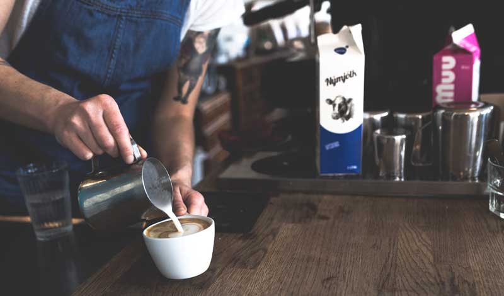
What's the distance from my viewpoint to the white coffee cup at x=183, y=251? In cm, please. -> That's 96.7 centimetres.
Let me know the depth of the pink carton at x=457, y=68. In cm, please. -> The pink carton at x=457, y=68 sits about 128.0 centimetres away.
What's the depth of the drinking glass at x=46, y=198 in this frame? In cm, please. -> 115.2 centimetres.
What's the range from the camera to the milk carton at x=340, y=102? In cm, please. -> That's 120.7 centimetres.
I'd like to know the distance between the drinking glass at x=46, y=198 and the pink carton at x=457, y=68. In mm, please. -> About 696 millimetres, straight-line.
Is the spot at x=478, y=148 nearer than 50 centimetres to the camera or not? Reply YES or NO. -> NO
